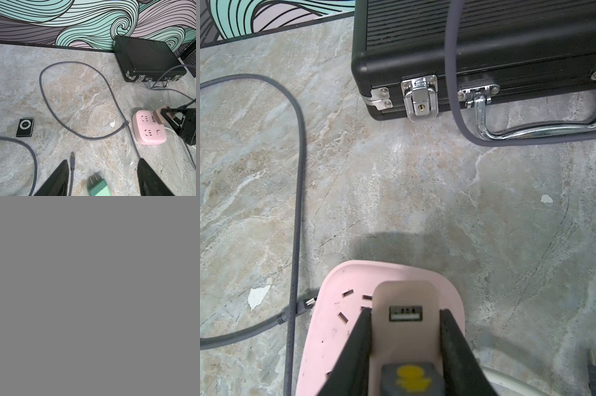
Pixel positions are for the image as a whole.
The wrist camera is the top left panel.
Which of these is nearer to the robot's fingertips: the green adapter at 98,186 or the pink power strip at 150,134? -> Of the green adapter at 98,186 and the pink power strip at 150,134, the one with less distance to the fingertips is the green adapter.
